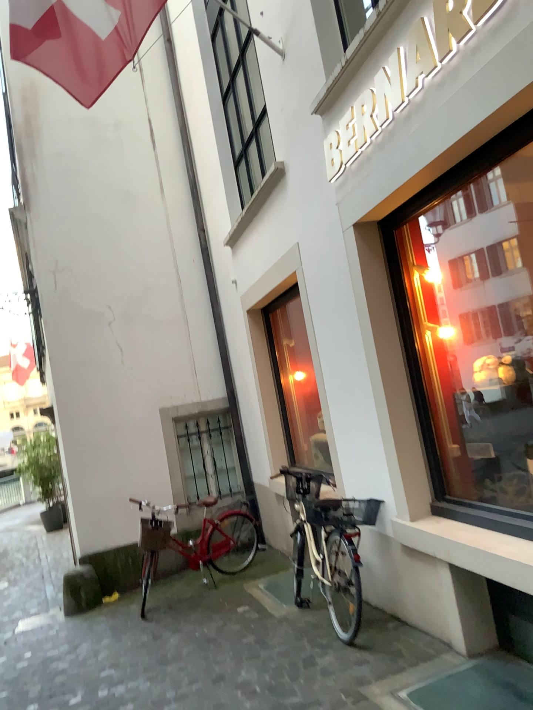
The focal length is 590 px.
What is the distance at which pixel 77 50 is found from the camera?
387 cm

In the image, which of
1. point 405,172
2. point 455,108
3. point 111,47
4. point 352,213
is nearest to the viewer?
point 455,108

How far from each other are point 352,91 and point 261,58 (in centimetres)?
165

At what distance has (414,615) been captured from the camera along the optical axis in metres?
3.86

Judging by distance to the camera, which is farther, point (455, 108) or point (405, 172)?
point (405, 172)

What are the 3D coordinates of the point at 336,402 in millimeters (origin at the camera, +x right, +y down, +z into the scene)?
(541, 420, 4535)

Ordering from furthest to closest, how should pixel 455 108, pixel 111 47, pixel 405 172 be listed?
1. pixel 111 47
2. pixel 405 172
3. pixel 455 108

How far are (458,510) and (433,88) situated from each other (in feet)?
7.63

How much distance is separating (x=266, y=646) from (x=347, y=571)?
82 cm

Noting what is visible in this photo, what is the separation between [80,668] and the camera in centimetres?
460

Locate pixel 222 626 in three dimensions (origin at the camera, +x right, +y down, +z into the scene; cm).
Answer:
(-35, 230, 487)

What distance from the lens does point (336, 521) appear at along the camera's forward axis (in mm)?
3916

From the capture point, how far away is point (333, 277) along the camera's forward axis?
4242 millimetres

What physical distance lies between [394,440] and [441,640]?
3.96ft

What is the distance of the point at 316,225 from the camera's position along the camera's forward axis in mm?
4375

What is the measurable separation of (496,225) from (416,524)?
2.20 metres

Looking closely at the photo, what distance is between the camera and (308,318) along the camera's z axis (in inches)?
192

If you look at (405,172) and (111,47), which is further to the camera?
(111,47)

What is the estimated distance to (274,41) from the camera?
14.9 feet

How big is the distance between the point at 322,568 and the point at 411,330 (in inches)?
77.1

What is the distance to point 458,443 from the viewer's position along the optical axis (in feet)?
12.5

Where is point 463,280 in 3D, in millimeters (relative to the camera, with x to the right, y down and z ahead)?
(1327, -450, 3963)
